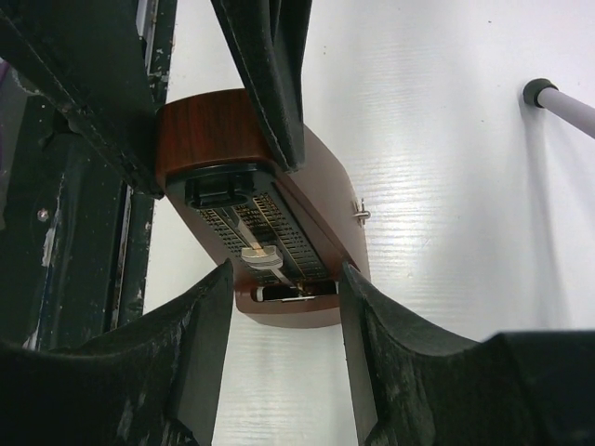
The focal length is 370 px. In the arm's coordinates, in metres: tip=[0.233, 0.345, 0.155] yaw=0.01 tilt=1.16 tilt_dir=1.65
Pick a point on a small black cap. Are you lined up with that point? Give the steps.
Small black cap: at (532, 90)
Going straight down, the gripper lands at: (301, 286)
Error right in the picture ~ 0.172 m
Error up in the picture ~ 0.154 m
Picture right, in the arm's axes = (cos(yaw), sin(yaw)) = (cos(0.01), sin(0.01)) = (1.000, 0.010)
Picture up, in the arm's axes = (-sin(yaw), cos(yaw)) = (-0.010, 1.000)
Move = error right * picture right + error up * picture up = 0.172 * (1.000, 0.010) + 0.154 * (-0.010, 1.000) = (0.170, 0.156) m
New position = tip + move = (0.233, 0.345) + (0.170, 0.156) = (0.403, 0.501) m
Distance to move = sqrt(0.170**2 + 0.156**2) = 0.231 m
Lined up (within 0.02 m)? 0.231 >= 0.02, so no
